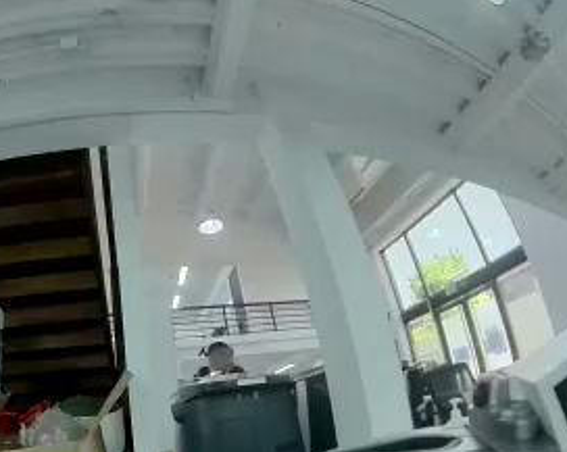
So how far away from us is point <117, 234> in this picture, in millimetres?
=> 1305 mm
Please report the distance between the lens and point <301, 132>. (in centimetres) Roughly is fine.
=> 182 cm
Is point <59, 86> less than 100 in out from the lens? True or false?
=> true
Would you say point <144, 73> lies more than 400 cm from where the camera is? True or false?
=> false
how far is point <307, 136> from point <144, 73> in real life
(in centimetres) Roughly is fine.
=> 91 cm
